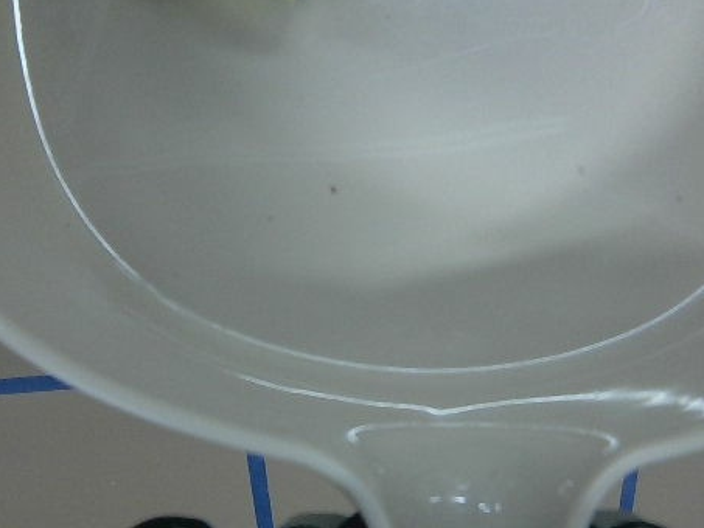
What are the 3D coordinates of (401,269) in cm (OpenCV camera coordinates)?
(1.3, 0.1, 18.9)

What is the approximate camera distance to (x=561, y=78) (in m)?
0.19

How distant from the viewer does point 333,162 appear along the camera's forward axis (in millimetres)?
194

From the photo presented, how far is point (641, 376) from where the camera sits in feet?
0.54

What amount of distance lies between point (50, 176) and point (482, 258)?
0.11m

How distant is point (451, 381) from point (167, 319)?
71mm

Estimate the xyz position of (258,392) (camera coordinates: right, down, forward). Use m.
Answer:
(-0.021, 0.029, 0.163)

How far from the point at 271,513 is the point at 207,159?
27.5 centimetres

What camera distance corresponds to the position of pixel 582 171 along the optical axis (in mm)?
190

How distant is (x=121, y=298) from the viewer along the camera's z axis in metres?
0.18

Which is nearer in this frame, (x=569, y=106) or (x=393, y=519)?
(x=393, y=519)

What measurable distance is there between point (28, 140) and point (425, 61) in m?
0.10

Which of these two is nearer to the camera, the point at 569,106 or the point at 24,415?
the point at 569,106

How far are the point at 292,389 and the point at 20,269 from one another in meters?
0.06

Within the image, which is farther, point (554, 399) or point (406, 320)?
point (406, 320)

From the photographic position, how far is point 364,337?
0.18m

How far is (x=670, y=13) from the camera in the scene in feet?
0.61

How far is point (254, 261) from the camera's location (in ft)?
0.62

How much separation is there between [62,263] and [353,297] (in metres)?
0.07

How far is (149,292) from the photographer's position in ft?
0.61

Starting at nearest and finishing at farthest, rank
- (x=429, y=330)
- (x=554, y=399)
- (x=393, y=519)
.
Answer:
(x=393, y=519) < (x=554, y=399) < (x=429, y=330)

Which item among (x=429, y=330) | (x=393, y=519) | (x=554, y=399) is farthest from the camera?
(x=429, y=330)

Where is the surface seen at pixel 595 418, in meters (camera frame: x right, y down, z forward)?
(0.051, 0.032, 0.148)
